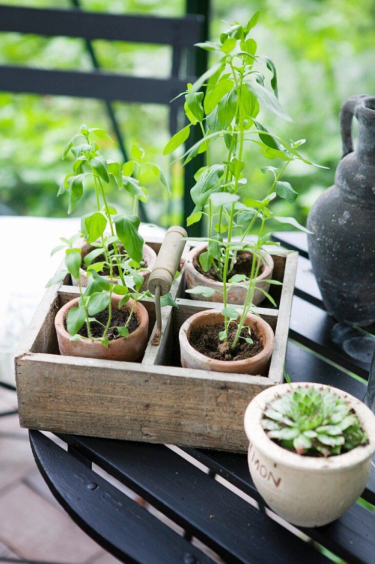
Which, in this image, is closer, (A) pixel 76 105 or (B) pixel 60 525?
(B) pixel 60 525

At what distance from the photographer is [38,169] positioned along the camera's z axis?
9.21 ft

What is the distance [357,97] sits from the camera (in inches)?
39.6

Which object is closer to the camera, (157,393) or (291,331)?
(157,393)

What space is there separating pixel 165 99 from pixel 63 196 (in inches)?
47.2

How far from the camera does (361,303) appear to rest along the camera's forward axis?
42.3 inches

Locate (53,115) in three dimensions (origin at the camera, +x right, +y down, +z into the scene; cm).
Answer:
(-65, -80, 289)

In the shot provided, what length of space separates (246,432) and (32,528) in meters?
1.11

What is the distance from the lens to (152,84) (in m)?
1.72

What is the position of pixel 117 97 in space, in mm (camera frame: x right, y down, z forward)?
(-205, -544, 1764)

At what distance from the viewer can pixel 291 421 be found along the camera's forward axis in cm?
72

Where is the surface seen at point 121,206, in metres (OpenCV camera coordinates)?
(-0.31, -0.36, 2.83)

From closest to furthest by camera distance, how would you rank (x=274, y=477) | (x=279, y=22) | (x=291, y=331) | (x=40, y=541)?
1. (x=274, y=477)
2. (x=291, y=331)
3. (x=40, y=541)
4. (x=279, y=22)

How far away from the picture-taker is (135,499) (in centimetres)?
169

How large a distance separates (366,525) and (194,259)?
499 mm

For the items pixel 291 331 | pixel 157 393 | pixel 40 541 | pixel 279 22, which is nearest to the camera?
pixel 157 393

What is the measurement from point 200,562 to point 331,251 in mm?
536

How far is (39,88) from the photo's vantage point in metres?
1.79

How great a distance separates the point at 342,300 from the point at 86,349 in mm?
483

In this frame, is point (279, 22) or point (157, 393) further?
point (279, 22)

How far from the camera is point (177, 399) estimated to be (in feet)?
2.77

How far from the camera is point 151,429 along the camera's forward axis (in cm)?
88

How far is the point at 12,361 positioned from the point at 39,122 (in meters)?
1.72
